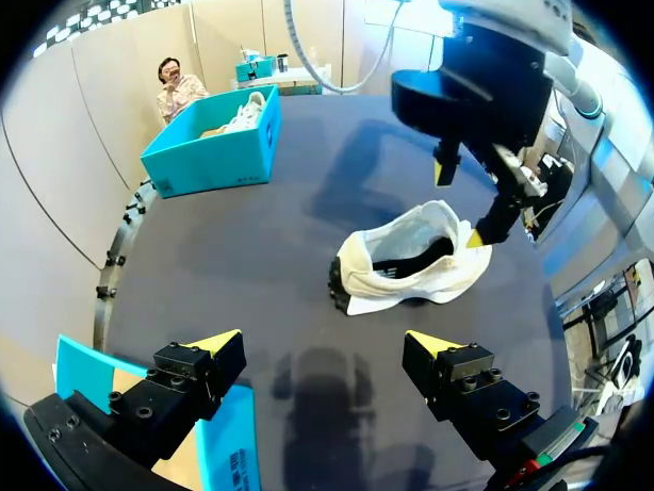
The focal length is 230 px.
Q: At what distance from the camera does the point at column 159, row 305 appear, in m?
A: Somewhere near 0.310 m.
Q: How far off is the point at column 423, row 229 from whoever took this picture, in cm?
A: That's 31.3 cm.
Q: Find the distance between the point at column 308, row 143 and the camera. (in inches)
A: Close to 23.1 in.
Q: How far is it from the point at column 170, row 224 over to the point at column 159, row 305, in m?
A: It's about 0.194 m.
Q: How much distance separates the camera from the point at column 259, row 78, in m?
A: Around 1.373 m.
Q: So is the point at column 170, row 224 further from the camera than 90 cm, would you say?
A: No.
